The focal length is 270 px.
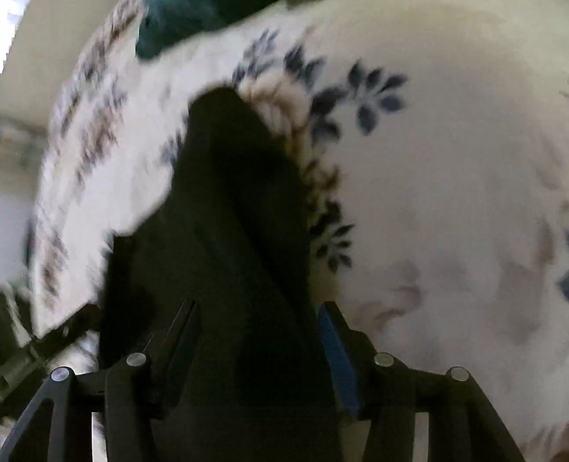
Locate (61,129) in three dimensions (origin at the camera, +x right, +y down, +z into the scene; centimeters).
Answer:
(-76.6, -36.6, 65.5)

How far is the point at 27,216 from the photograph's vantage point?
4.584 feet

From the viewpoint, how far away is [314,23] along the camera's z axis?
0.631 ft

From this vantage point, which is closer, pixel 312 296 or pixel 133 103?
pixel 312 296

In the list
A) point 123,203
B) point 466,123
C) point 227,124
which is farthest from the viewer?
point 123,203

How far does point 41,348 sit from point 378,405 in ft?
0.940

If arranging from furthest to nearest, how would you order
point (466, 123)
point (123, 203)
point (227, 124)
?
point (123, 203) → point (227, 124) → point (466, 123)

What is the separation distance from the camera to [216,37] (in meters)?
0.265

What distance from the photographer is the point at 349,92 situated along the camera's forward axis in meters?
0.172

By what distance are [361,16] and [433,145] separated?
0.134 metres

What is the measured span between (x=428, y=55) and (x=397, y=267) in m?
0.149

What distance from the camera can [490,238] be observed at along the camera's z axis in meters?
0.120

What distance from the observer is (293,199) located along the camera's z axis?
6.78 inches

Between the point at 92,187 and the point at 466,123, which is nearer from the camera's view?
the point at 466,123

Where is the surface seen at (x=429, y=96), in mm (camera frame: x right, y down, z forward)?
(96, -87, 142)

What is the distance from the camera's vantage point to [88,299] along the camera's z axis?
35.0cm

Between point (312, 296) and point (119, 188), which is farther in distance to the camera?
point (119, 188)

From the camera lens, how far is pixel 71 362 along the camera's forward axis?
1.235 feet

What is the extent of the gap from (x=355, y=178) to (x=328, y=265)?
0.058 m

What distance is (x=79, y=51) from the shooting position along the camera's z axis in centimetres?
83.9

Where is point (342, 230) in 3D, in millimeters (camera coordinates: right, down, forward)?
(36, -1, 168)

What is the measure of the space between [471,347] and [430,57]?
0.187 meters
